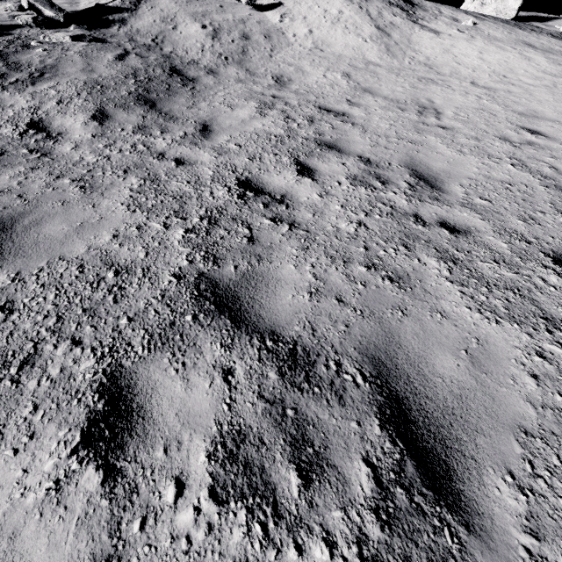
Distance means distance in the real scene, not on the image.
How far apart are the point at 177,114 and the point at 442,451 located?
704 cm

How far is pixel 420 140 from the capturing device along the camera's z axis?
5.79m

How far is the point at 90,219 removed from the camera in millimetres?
3305

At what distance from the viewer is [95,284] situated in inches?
102

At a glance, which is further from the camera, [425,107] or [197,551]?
[425,107]

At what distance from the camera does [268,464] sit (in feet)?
5.45

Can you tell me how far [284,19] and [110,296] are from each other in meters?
14.6

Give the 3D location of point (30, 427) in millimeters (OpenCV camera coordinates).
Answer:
(-1524, 889, 1708)

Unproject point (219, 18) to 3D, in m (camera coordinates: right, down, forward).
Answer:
(-2.28, -9.81, 10.52)

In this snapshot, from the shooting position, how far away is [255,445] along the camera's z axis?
1729 mm

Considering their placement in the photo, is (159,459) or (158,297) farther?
(158,297)

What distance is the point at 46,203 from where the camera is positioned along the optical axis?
3.47 meters

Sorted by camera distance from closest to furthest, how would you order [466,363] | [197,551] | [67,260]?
[197,551]
[466,363]
[67,260]

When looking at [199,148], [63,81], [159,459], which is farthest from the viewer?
[63,81]

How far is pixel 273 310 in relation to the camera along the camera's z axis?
8.26 feet

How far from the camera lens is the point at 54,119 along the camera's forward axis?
5.11m

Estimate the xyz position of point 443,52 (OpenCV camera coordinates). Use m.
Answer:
(6.32, -8.87, 10.90)

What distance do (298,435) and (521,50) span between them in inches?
664

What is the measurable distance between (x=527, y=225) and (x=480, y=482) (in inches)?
141

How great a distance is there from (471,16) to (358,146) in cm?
1603

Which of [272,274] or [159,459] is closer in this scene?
[159,459]

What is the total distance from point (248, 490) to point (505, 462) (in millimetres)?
1606

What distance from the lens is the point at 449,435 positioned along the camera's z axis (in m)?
1.86
